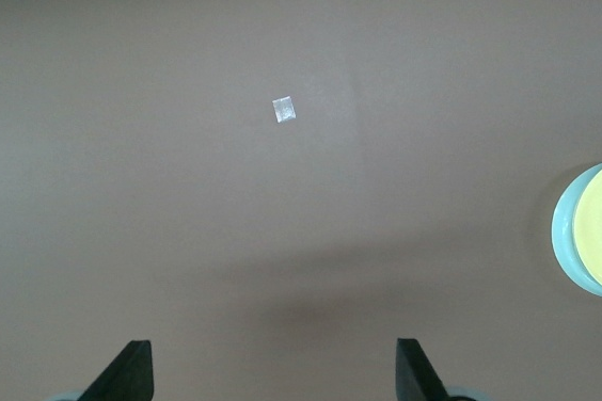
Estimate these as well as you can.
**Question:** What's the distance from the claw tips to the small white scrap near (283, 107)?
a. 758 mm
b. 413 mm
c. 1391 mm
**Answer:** b

